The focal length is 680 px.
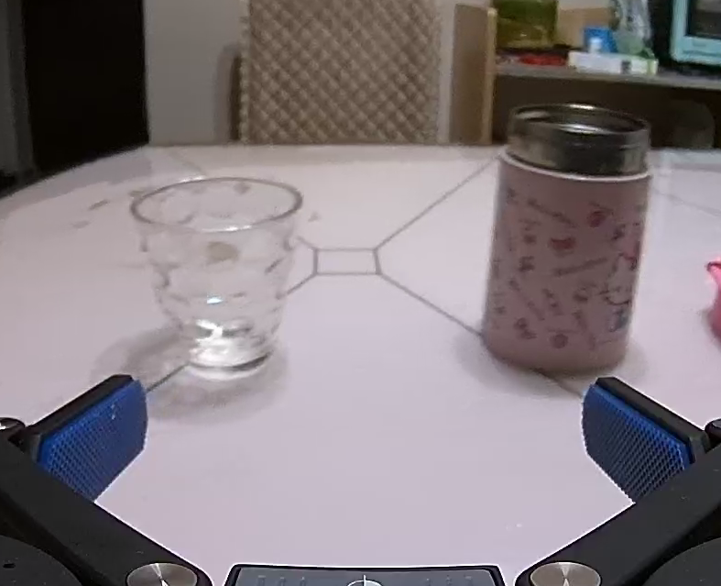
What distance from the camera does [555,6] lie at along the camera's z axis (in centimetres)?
130.9

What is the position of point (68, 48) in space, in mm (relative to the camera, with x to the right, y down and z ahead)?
(-1270, -1029, 2627)

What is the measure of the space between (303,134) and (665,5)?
796mm

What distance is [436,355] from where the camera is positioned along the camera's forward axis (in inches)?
15.04

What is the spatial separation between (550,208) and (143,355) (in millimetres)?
232

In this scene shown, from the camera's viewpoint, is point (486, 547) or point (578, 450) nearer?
point (486, 547)

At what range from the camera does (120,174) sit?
689 millimetres

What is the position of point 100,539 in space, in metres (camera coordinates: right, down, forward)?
(-0.030, 0.029, 0.072)

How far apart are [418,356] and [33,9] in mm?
2916

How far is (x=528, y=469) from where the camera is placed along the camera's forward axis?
0.957ft

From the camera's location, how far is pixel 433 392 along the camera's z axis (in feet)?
1.140

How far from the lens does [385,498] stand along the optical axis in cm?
27.6

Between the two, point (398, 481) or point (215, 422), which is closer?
point (398, 481)

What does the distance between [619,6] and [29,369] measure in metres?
1.343

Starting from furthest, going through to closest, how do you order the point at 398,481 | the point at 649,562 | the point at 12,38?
the point at 12,38 > the point at 398,481 > the point at 649,562

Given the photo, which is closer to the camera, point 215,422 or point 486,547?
point 486,547

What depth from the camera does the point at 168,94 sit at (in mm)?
1498

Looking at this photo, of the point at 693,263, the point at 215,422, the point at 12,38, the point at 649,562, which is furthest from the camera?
the point at 12,38

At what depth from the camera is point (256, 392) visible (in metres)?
0.344

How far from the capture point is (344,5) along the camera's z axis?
1309 millimetres

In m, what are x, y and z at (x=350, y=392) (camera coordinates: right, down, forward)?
(-0.005, 0.051, 0.349)

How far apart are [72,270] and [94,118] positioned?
255.6 centimetres

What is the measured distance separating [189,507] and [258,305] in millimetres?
105
